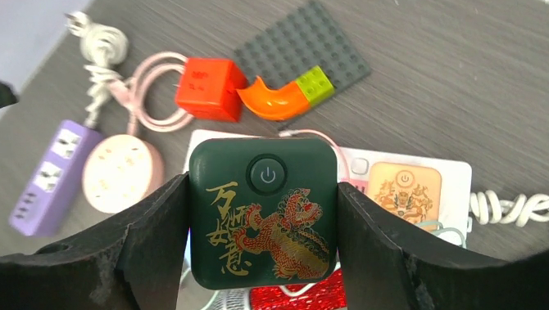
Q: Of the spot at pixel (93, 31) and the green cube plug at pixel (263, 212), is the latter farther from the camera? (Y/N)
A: N
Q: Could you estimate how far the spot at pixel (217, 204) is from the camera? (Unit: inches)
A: about 5.0 in
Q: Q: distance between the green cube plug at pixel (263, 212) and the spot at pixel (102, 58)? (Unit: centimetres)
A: about 45.1 cm
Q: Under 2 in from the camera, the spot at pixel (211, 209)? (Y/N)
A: N
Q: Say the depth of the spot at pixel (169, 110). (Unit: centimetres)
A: about 47.7 cm
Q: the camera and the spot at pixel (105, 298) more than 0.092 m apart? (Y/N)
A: N
